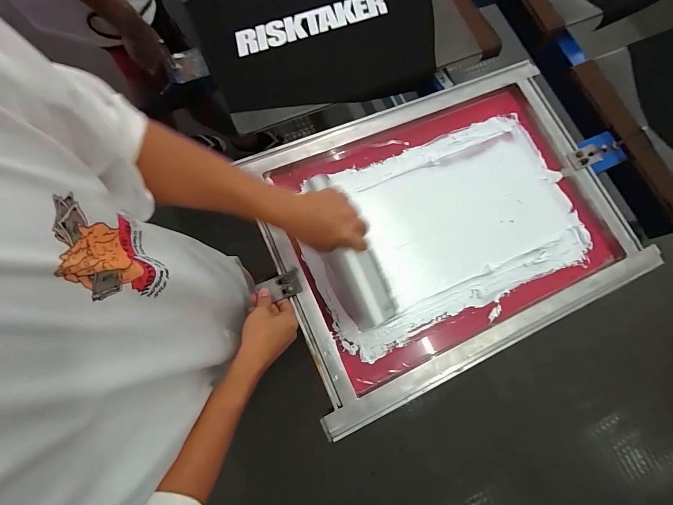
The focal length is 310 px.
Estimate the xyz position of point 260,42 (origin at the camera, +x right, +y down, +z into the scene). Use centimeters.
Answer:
(-16.3, -45.0, 66.7)

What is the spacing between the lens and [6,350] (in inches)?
6.24

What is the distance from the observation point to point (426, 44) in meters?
0.666

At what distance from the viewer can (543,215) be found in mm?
591

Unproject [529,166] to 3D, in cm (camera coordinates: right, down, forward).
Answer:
(38.4, -16.9, 61.6)

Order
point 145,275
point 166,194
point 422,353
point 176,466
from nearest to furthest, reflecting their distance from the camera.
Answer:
1. point 145,275
2. point 176,466
3. point 166,194
4. point 422,353

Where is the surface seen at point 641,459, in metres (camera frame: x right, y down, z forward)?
(1.205, 0.818, 1.207)

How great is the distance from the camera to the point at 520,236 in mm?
578

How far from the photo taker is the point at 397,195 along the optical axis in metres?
0.587

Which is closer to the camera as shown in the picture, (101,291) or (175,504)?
(101,291)

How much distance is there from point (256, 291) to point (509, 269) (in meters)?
0.448

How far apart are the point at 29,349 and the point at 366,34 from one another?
79.2cm

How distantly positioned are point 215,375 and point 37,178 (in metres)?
0.339

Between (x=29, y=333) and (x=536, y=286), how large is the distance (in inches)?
25.92

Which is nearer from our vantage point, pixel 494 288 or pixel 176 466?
pixel 176 466

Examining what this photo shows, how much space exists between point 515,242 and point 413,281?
0.208 meters

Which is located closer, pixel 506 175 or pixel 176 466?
pixel 176 466

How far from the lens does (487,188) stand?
60.1 cm

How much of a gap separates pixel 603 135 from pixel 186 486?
0.929 meters

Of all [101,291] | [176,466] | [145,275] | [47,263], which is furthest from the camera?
[176,466]

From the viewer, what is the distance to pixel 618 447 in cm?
120.5

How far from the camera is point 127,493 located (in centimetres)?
22.4

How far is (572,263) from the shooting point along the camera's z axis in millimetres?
572
